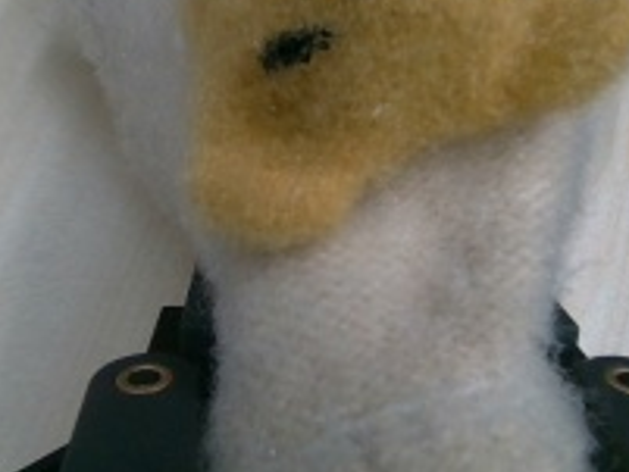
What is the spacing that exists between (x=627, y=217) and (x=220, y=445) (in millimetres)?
127

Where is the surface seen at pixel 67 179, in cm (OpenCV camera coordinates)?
(-5.3, -1.2, 14.3)

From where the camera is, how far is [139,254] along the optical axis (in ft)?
0.458

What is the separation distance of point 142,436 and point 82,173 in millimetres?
90

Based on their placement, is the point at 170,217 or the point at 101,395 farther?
the point at 170,217

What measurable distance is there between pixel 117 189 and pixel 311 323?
3.38 inches

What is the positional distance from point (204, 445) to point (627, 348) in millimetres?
113

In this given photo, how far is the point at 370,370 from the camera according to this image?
69mm

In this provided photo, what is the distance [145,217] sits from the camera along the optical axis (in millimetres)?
143

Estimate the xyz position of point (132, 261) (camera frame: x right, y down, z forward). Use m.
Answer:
(-0.038, 0.005, 0.139)

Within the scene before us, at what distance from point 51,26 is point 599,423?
5.62 inches

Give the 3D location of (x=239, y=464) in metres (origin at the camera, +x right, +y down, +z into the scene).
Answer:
(-0.008, 0.023, 0.068)

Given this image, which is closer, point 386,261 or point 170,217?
point 386,261

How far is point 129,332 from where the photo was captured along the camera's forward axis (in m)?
0.133

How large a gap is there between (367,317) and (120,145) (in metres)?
0.095

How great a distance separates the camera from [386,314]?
7.1 centimetres

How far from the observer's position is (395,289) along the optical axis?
7.2 cm

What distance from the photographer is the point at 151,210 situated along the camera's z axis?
0.144 metres

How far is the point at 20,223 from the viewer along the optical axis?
138 mm

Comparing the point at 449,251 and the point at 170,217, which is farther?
the point at 170,217

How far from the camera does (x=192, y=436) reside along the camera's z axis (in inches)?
2.69
